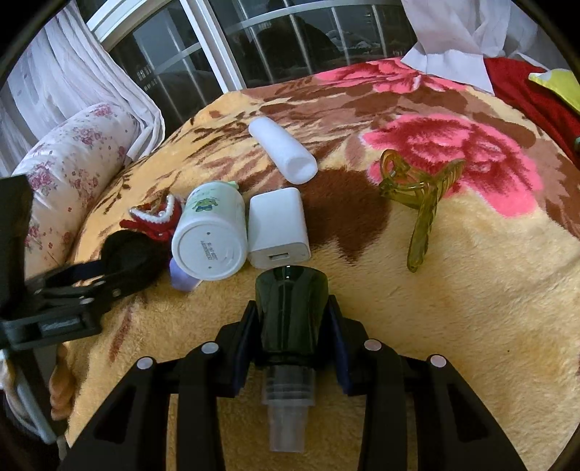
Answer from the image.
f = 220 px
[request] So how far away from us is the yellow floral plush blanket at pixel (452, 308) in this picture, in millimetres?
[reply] 88
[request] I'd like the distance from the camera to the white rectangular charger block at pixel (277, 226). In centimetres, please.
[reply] 14.0
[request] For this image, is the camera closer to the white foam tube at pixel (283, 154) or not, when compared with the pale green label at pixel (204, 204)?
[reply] no
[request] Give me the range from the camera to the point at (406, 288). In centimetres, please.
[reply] 10.7
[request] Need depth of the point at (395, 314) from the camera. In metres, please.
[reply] 0.100
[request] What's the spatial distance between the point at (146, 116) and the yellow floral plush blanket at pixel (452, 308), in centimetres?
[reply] 71.1
